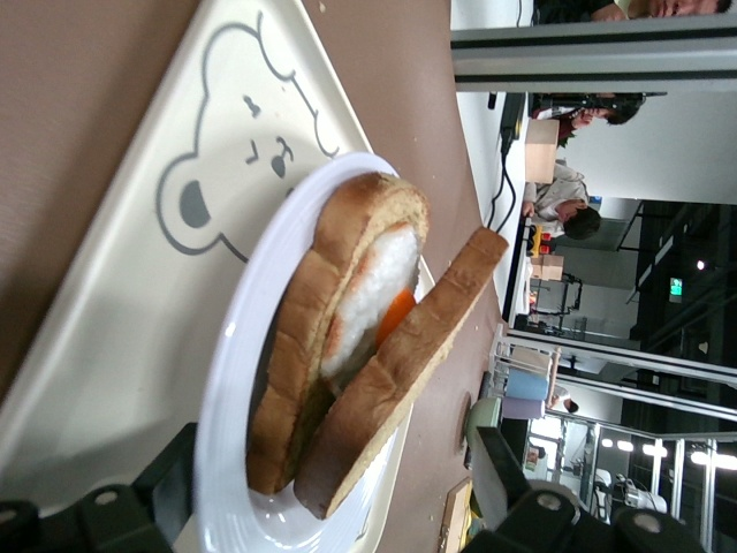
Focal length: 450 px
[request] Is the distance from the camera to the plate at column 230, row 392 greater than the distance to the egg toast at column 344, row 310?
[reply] no
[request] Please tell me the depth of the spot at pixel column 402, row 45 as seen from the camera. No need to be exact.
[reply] 32 centimetres
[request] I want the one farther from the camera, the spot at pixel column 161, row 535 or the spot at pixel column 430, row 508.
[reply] the spot at pixel column 430, row 508
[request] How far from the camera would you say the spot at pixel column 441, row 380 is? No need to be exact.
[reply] 65 centimetres
